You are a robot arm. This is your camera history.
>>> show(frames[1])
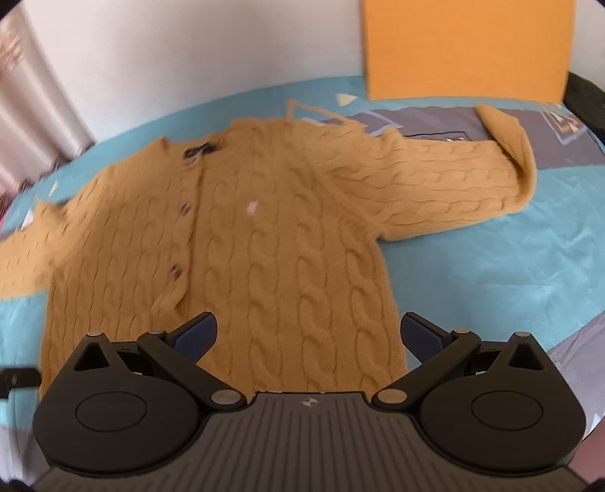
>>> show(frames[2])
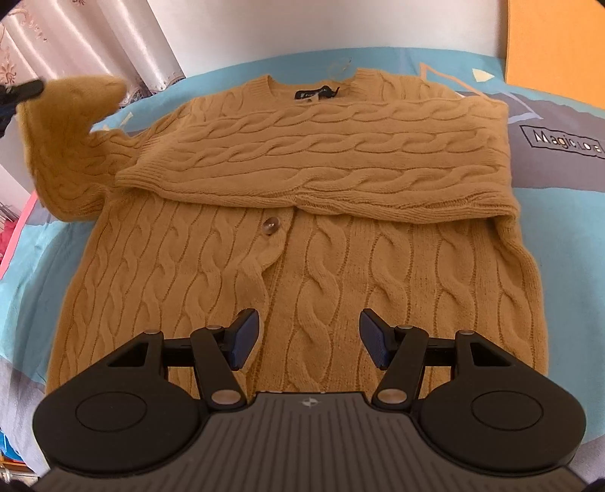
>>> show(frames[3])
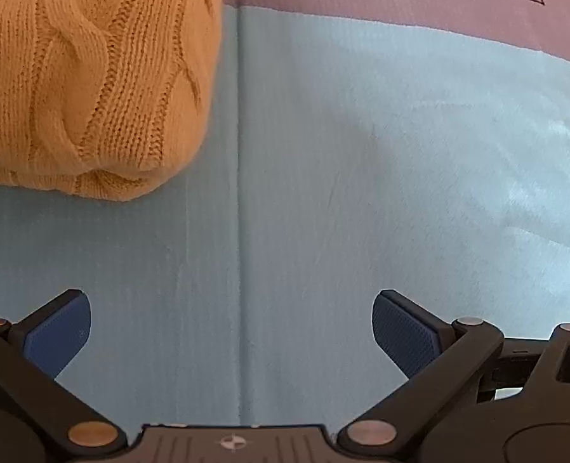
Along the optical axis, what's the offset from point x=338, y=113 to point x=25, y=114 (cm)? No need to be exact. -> -10 centimeters.
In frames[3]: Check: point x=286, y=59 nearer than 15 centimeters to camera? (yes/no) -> no
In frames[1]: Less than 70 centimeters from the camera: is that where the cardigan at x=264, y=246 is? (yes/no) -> yes
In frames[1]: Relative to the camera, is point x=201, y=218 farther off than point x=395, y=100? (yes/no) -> no
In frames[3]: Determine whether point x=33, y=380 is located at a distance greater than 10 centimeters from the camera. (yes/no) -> no
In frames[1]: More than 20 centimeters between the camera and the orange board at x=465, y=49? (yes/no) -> yes
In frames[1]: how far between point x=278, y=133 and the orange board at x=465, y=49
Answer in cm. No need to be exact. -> 36 centimeters
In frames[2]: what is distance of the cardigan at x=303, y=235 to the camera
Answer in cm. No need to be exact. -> Roughly 23 centimeters.
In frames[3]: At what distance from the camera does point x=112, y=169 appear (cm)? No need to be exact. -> Approximately 17 centimeters.
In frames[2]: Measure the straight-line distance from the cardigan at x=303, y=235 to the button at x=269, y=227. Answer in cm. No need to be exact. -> Around 3 centimeters, point to point.
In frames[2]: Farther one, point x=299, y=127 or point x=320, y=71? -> Point x=320, y=71, by depth.
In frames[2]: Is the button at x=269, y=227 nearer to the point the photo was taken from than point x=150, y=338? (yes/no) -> no
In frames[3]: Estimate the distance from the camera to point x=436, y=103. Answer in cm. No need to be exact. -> I'd say 28 centimeters.
